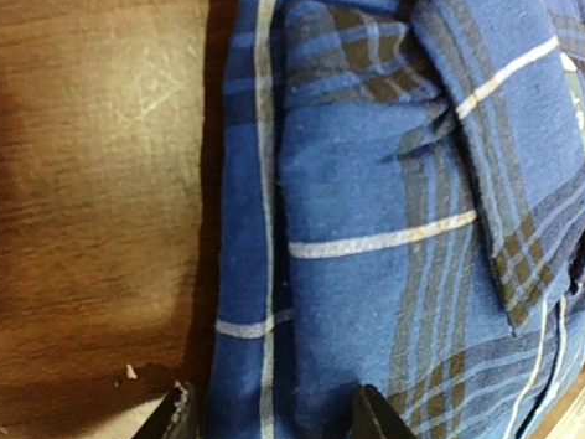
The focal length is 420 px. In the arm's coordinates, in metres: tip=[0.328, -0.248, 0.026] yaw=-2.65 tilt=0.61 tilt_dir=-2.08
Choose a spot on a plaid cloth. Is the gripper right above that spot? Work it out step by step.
Plaid cloth: at (424, 222)
Spot straight below the gripper: (275, 405)
Error right in the image ≈ 0.033 m
Error up in the image ≈ 0.045 m
Image right, in the arm's axes = (cos(yaw), sin(yaw)) = (cos(-2.65), sin(-2.65)) = (-0.882, -0.472)
Image up, in the arm's axes = (-sin(yaw), cos(yaw)) = (0.472, -0.882)
Move = error right * image right + error up * image up = 0.033 * (-0.882, -0.472) + 0.045 * (0.472, -0.882) = (-0.008, -0.055) m
Goal = tip + move = (0.328, -0.248) + (-0.008, -0.055) = (0.320, -0.303) m
Distance to move = sqrt((-0.008)^2 + (-0.055)^2) = 0.056 m
Lined up (within 0.02 m)? 0.056 >= 0.02, so no
